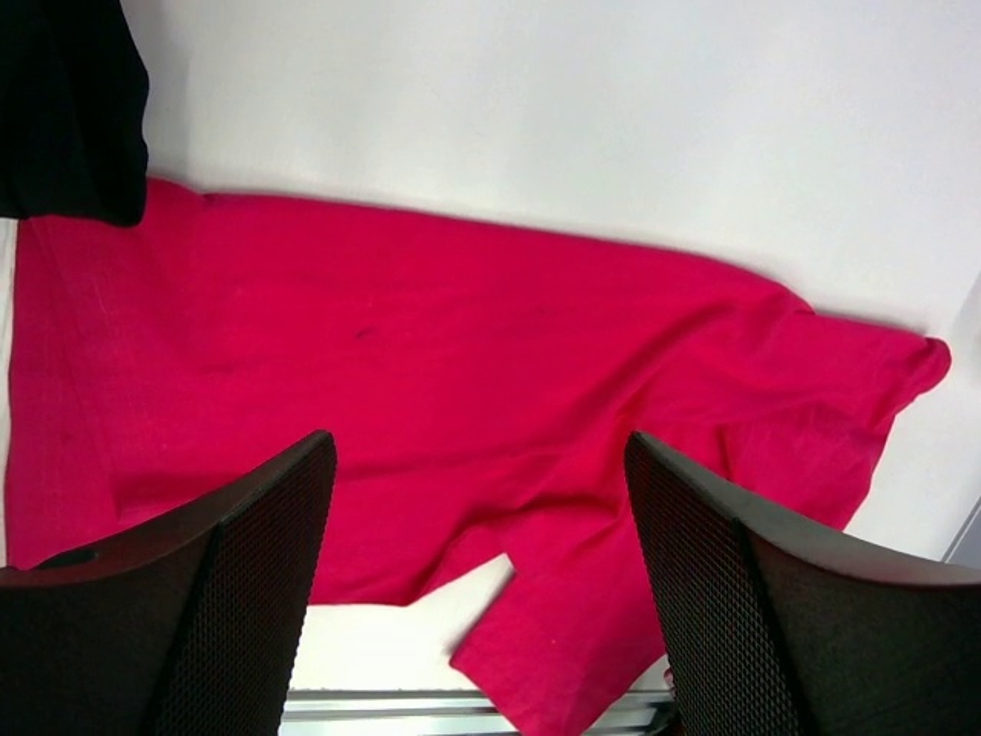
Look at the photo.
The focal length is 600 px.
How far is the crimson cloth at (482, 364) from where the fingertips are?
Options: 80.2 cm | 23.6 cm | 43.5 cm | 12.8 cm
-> 23.6 cm
